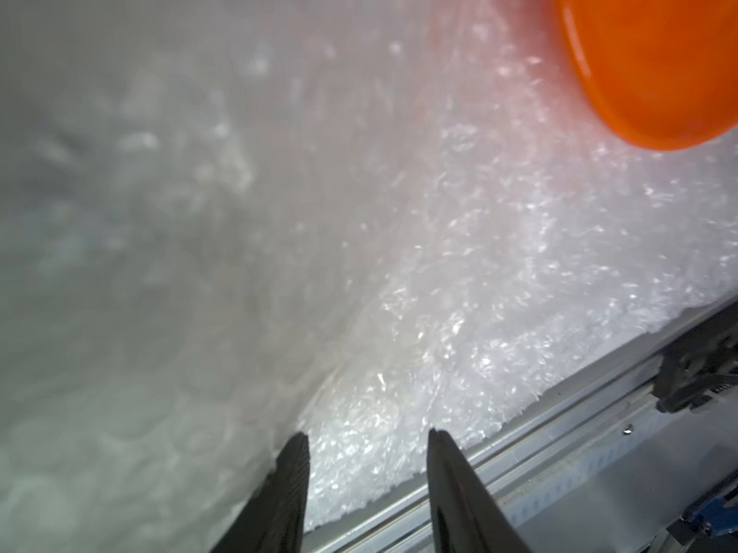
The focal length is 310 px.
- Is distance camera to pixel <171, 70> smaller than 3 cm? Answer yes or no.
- no
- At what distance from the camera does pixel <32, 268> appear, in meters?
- 0.074 m
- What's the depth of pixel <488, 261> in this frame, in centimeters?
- 11.8 cm
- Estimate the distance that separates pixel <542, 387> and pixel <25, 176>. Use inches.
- 8.6 in
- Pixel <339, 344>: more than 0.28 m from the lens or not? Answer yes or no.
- no
